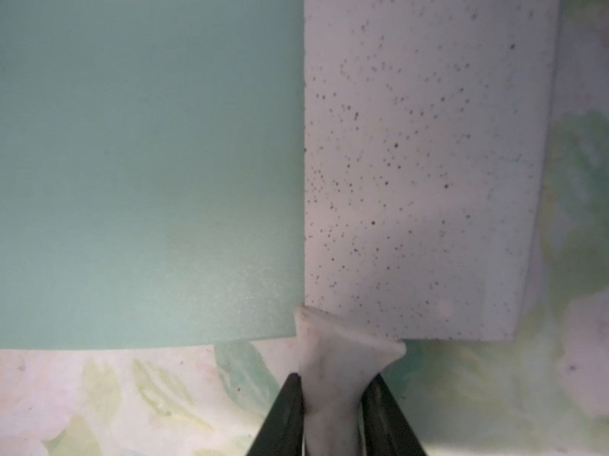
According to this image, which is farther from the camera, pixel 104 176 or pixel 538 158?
pixel 104 176

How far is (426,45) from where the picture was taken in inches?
2.90

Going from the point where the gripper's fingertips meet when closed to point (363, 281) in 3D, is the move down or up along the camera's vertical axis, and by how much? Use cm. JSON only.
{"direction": "up", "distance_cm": 3.6}

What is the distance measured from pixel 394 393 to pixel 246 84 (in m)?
0.113

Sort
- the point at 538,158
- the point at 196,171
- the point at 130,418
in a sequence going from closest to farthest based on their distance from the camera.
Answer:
the point at 538,158
the point at 196,171
the point at 130,418

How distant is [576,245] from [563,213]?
1.0 centimetres

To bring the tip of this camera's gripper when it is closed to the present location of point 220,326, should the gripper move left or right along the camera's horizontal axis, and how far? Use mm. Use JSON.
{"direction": "left", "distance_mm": 40}

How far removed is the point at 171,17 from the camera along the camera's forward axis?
8.5 cm

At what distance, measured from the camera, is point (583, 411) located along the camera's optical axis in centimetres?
7.9

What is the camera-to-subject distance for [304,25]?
7.8cm

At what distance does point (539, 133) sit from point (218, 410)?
14.9cm

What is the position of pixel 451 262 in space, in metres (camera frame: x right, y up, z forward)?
(0.048, -0.010, 0.078)

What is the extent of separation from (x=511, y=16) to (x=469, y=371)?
0.103m

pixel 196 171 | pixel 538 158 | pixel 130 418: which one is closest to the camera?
pixel 538 158

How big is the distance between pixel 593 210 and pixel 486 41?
0.185 feet

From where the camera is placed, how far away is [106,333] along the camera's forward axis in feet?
0.372

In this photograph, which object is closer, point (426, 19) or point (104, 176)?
point (426, 19)

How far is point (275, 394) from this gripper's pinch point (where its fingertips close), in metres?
0.024

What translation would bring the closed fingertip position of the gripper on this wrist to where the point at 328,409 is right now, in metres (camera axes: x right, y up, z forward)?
(-0.001, -0.001, -0.014)

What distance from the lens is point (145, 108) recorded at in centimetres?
9.1

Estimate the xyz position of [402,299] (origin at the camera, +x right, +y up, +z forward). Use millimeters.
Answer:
(33, -22, 82)

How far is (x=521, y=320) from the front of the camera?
0.079m

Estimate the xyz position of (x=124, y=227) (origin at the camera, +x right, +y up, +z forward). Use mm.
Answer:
(-66, 0, 101)

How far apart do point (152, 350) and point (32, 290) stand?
0.054 meters

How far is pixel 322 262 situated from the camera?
3.36 inches

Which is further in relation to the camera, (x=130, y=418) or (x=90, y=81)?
(x=130, y=418)

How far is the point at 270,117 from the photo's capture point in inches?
3.32
